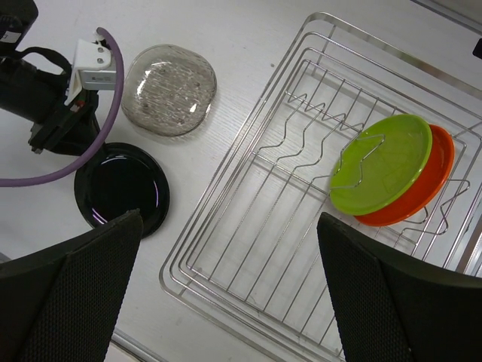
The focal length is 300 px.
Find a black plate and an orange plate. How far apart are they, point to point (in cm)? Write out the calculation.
Black plate: pixel (121, 181), depth ≈ 45.4 cm
Orange plate: pixel (434, 175), depth ≈ 31.7 cm
Gap across the image ≈ 39.4 cm
Depth gap = 45.4 − 31.7 = 13.7 cm
Distance = √(gap across the image² + depth gap²) = √(39.4² + 13.7²) = 41.7 cm
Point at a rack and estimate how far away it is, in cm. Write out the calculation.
Position in the image: (243, 264)
Edges: (234, 142), (453, 269)
Size in the image = √((453 − 234)² + (269 − 142)²) = 253 px
Actual size ≈ 38.4 cm
Depth = focal length × actual size ÷ size in the image = 300 × 38.4 ÷ 253 = 45.5 cm
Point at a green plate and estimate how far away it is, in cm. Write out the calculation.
Position in the image: (388, 170)
Edges: (337, 208), (424, 121)
Size in the image = √((424 − 337)² + (208 − 121)²) = 123 px
Actual size ≈ 14.7 cm
Depth = focal length × actual size ÷ size in the image = 300 × 14.7 ÷ 123 = 35.9 cm
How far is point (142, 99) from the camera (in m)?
0.480
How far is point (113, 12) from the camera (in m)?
0.501
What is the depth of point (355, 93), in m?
0.472
